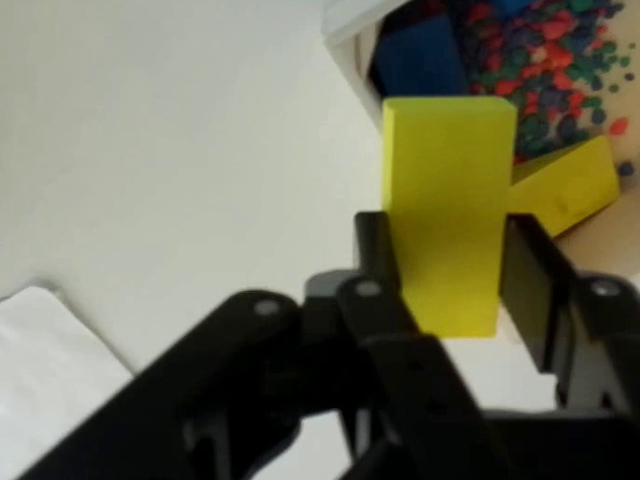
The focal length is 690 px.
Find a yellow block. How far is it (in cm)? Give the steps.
Position in the image: (448, 133)
Edge pixels: (447, 336), (449, 97)
Apparent size = sqrt((449 - 447)**2 + (336 - 97)**2) = 239 px
Actual size ~ 5.7 cm
Distance from the camera = focal length * actual size / apparent size = 690 * 5.7 / 239 = 16.5 cm
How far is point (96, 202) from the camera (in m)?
0.294
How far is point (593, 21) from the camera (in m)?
0.259
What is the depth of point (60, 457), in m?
0.086
